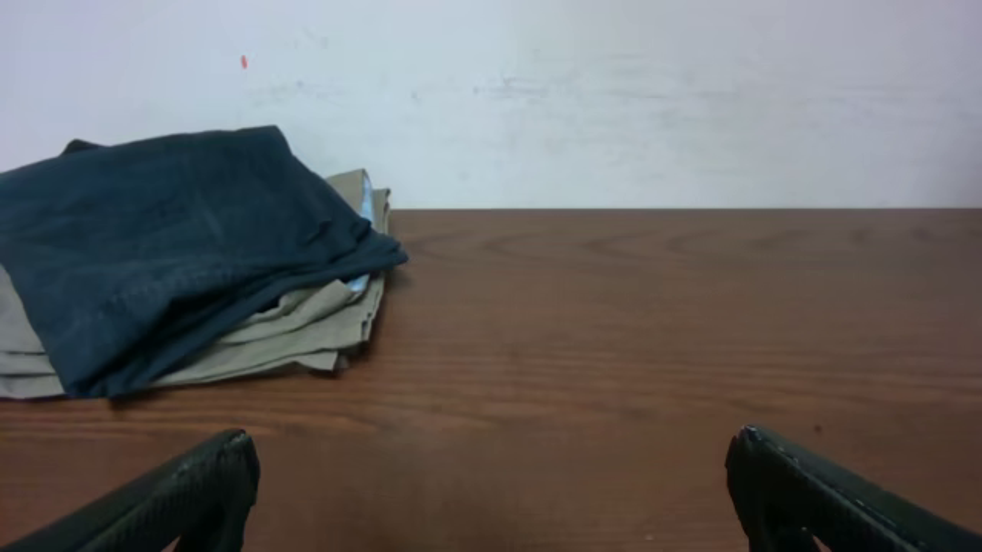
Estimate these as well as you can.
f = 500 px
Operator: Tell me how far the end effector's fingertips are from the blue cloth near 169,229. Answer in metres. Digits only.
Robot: 0.413
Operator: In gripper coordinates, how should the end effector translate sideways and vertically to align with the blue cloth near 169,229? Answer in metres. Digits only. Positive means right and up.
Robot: -0.266, -0.071
